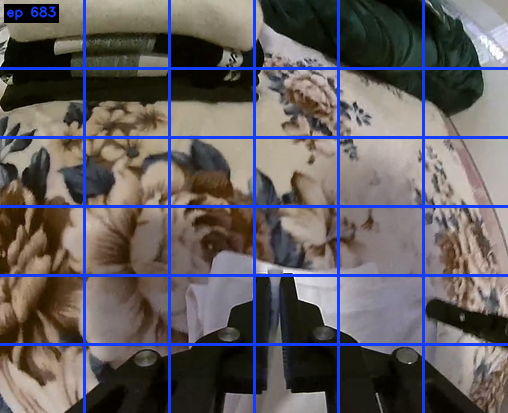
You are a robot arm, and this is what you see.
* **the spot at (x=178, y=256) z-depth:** 0.210 m
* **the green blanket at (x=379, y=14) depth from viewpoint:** 0.387 m
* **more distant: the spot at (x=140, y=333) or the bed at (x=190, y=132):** The bed at (x=190, y=132)
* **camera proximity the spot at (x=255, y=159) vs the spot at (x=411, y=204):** The spot at (x=255, y=159)
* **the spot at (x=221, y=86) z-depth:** 0.296 m
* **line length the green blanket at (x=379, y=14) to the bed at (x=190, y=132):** 0.451 m
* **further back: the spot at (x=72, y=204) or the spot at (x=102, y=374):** The spot at (x=72, y=204)
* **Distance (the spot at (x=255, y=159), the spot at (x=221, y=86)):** 0.101 m
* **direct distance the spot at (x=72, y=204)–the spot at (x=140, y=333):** 0.118 m
